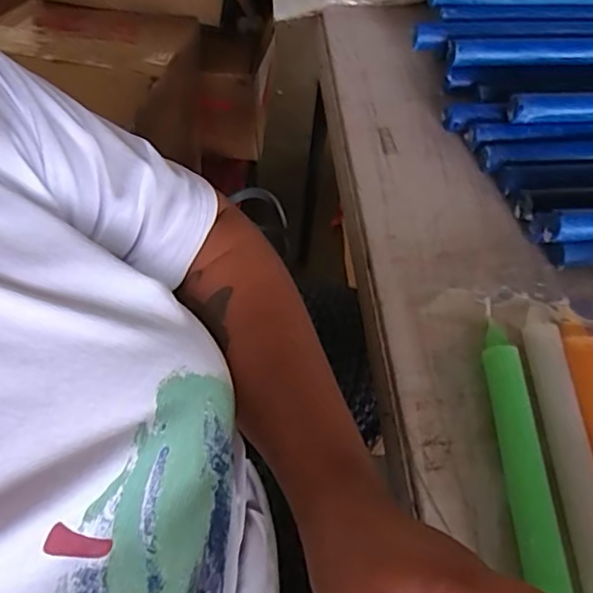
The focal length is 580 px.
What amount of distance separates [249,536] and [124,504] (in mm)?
178

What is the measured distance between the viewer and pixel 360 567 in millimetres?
251

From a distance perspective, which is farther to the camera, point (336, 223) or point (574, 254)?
point (336, 223)

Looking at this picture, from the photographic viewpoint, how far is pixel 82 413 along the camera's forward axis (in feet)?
0.719

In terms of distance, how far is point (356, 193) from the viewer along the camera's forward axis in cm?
47.1

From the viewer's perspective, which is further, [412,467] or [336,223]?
[336,223]

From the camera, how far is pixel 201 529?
259 millimetres

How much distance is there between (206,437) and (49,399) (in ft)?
0.258

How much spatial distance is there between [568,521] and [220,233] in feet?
0.862

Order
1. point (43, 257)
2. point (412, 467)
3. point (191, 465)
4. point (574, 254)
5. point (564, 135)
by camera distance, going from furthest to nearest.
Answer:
point (564, 135) → point (574, 254) → point (412, 467) → point (191, 465) → point (43, 257)

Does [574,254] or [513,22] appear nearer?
[574,254]

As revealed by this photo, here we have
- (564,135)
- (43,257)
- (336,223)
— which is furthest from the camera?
(336,223)

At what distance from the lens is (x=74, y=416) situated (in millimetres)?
217

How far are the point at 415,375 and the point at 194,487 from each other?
7.27 inches

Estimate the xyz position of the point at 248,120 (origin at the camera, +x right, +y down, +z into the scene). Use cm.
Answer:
(-8.0, -29.4, 95.2)

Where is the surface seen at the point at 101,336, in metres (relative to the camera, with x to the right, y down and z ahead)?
(-0.080, 0.017, 0.234)

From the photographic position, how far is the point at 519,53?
0.509 meters

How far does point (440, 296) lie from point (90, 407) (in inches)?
10.60

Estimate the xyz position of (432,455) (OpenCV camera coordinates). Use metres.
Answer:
(0.084, 0.098, 0.369)

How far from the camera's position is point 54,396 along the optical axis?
0.214 metres

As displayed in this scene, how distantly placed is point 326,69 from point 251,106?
0.392m

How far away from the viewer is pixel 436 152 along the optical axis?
0.491m

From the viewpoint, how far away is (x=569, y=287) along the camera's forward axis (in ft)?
1.369
